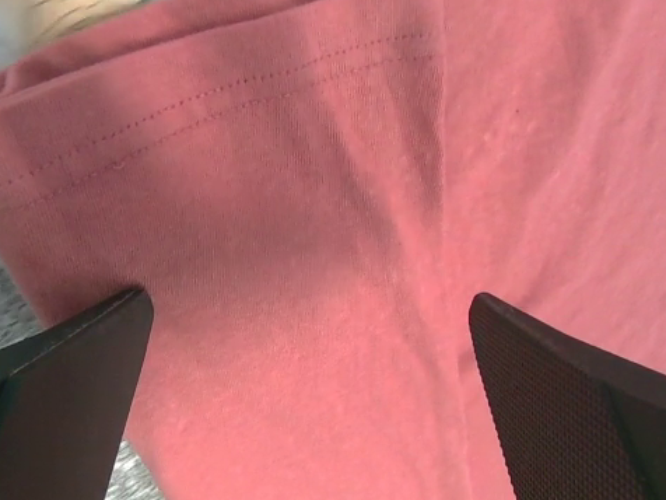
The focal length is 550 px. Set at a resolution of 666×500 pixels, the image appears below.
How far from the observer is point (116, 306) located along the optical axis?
129 millimetres

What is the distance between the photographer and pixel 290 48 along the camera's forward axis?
135mm

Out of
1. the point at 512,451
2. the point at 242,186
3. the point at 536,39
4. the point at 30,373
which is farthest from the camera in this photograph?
the point at 536,39

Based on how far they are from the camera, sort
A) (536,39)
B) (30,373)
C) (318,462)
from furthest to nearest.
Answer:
(318,462) > (536,39) > (30,373)

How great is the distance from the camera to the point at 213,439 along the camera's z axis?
0.18m

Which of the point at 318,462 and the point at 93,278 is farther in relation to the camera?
the point at 318,462

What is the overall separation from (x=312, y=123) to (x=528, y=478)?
0.10 m

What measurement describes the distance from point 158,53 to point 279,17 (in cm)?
3.0

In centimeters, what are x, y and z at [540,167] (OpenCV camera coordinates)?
(7.5, -3.0, 19.9)

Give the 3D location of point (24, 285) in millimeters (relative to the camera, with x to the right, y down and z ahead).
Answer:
(-75, 9, 130)

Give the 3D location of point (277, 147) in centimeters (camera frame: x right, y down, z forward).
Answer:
(-1.5, -2.8, 14.7)

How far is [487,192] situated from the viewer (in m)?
0.19

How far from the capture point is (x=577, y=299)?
24.5 centimetres

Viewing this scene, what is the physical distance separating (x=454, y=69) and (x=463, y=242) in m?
0.06

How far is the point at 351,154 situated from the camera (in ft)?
0.52

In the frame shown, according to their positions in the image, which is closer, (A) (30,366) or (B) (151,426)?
(A) (30,366)

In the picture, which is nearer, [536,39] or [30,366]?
[30,366]

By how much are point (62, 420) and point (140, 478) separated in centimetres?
9.1

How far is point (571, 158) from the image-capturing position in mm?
204

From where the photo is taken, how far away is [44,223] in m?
0.13

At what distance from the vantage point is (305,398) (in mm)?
195

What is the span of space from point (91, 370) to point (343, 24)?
10.2 cm

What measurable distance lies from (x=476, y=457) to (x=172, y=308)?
175 mm
